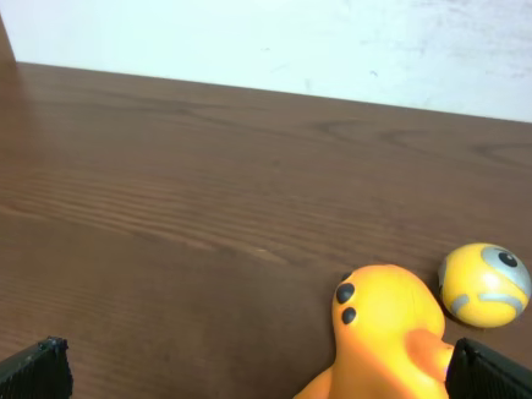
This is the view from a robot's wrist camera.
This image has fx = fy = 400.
left or right of the jaws: the yellow ball at [483, 273]
=> right
How far must the end effector move forward until its tips are level with the yellow ball at [483, 273]?
=> About 5.7 inches.
Sideways and up-down adjustment to point the claw at the orange toy at [379, 392]?
=> Go 2.4 inches to the right and 3.3 inches down.
